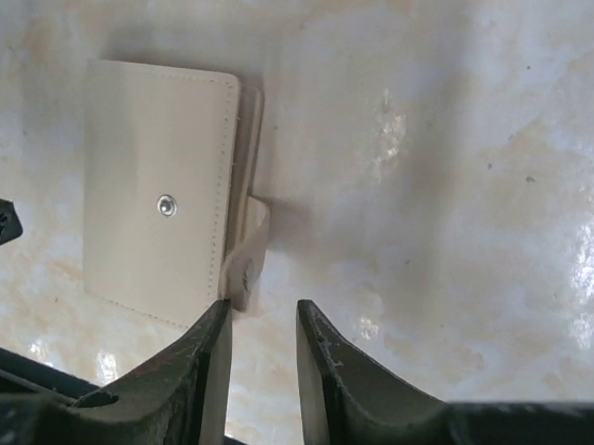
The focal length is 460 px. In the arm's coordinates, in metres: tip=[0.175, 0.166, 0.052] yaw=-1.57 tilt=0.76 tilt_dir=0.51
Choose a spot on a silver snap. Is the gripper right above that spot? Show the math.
Silver snap: at (167, 208)
Going straight down, the gripper lands at: (308, 274)
Gap right in the image ≈ -0.053 m
Gap up in the image ≈ 0.026 m
Image right, in the arm's axes = (cos(yaw), sin(yaw)) = (cos(-1.57), sin(-1.57)) = (0.001, -1.000)
Image up, in the arm's axes = (-sin(yaw), cos(yaw)) = (1.000, 0.001)
Move = gap right * image right + gap up * image up = -0.053 * (0.001, -1.000) + 0.026 * (1.000, 0.001) = (0.026, 0.053) m
Target = tip + move = (0.175, 0.166) + (0.026, 0.053) = (0.201, 0.219) m
Length of the move = sqrt(0.026^2 + 0.053^2) = 0.059 m
Lined up (within 0.02 m)? 0.059 >= 0.02, so no
